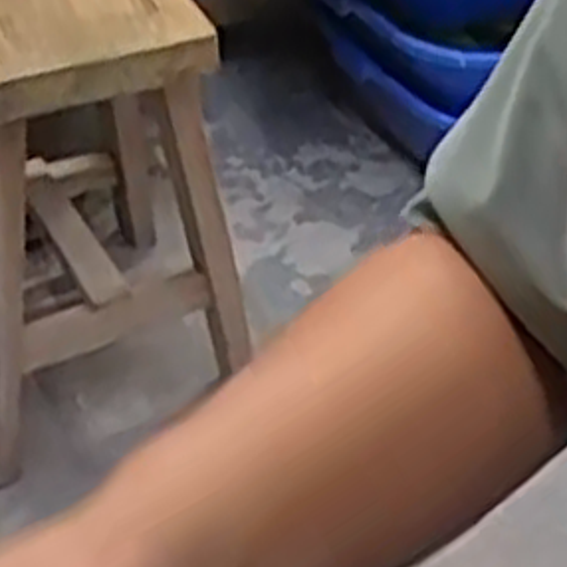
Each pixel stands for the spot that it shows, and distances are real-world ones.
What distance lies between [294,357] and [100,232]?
1.221 m

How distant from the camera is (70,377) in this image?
1.369 meters

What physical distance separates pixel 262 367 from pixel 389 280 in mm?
58

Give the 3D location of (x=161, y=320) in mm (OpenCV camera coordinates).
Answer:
(-122, 36, 1407)

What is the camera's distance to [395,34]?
1506mm

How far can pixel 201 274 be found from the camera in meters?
1.332

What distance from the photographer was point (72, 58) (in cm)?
107.8

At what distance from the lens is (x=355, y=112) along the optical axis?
178.5cm

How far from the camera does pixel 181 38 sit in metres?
1.119

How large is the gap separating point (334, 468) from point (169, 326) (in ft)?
3.490

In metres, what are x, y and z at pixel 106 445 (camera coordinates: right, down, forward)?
(-0.176, 0.159, 1.408)

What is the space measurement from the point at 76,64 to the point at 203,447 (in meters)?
0.771

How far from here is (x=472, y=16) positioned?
4.845ft

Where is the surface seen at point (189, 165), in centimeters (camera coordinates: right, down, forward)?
(-8.6, -10.8, 125.4)

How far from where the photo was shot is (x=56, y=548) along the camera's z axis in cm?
30.7

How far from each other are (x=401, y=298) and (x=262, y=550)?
0.101m

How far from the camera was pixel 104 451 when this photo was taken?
4.607 feet
